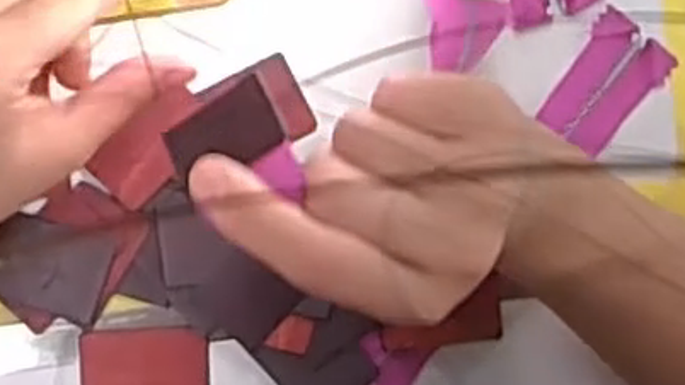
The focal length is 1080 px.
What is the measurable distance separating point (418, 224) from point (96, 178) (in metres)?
0.176

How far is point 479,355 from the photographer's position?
464mm

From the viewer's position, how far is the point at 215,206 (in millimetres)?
295

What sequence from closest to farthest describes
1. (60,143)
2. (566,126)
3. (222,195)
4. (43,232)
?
(222,195), (60,143), (43,232), (566,126)

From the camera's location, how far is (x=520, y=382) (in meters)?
0.464

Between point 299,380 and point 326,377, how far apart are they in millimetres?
11

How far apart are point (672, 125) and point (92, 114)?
256mm

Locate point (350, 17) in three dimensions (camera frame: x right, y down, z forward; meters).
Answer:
(0.003, -0.072, 0.456)

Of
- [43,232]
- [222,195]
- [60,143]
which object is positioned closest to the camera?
[222,195]

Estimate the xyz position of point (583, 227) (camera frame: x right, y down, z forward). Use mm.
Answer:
(88, 13, 398)

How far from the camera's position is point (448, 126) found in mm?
309

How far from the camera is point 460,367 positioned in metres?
0.465

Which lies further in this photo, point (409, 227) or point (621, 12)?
point (621, 12)

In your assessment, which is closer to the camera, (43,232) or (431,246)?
(431,246)

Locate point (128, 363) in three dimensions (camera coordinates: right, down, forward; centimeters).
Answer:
(-8.7, 7.0, 43.5)

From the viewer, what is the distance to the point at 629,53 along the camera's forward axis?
1.559 ft

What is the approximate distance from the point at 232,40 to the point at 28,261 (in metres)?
0.122

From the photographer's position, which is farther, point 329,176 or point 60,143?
point 60,143

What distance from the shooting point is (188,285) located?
0.438 meters

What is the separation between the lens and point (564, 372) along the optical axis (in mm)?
459

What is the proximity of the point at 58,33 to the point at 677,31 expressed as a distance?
276 millimetres

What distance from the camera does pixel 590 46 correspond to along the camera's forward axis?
0.477m

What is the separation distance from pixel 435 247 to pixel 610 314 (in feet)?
0.428
